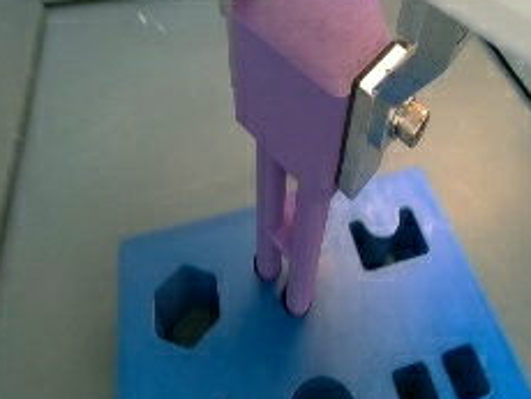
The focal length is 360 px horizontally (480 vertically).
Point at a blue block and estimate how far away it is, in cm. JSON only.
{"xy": [407, 354], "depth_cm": 21.2}
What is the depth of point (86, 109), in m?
0.366
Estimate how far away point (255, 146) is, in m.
0.352
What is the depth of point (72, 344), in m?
0.253
